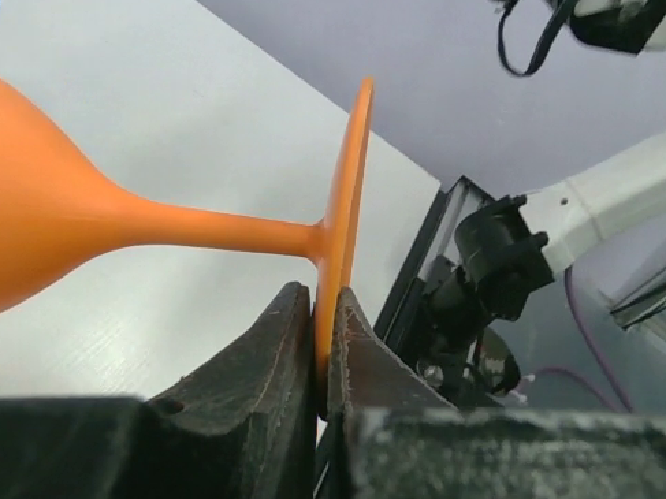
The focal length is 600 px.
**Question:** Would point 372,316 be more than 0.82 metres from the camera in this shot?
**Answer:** nope

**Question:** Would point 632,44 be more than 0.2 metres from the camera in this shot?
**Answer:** yep

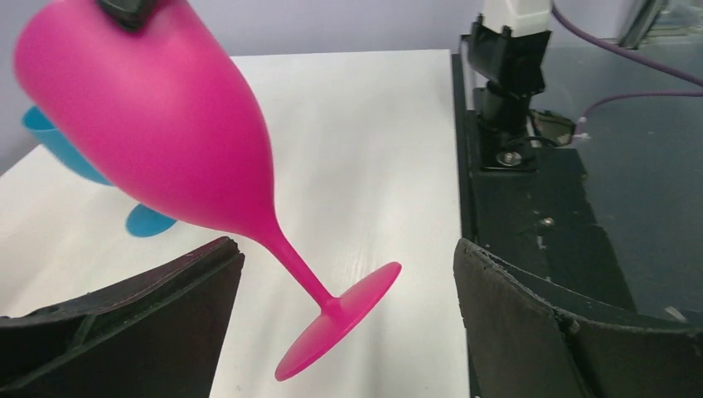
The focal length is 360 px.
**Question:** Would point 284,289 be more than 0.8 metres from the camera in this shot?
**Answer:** nope

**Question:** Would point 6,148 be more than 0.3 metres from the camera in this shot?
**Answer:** yep

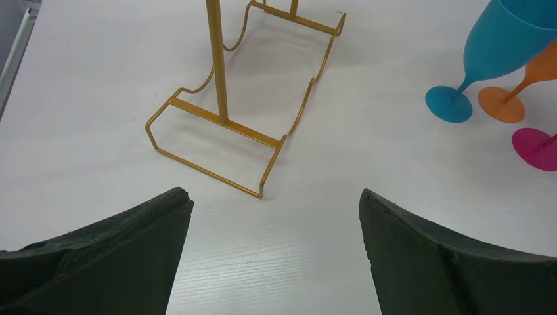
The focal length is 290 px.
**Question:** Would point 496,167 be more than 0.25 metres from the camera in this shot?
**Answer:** yep

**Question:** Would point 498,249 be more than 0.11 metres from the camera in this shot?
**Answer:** nope

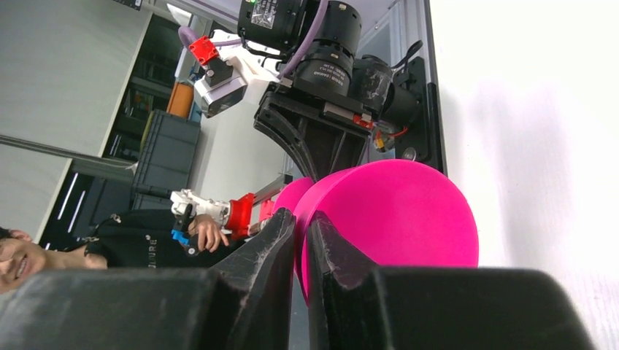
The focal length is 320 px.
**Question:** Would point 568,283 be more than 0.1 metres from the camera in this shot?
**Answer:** yep

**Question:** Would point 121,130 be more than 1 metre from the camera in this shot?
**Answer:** yep

